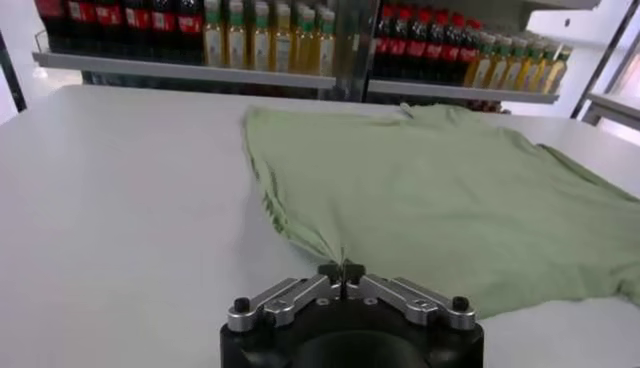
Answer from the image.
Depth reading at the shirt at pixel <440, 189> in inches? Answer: 17.1
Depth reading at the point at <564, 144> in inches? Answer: 27.1
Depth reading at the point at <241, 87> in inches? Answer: 48.6
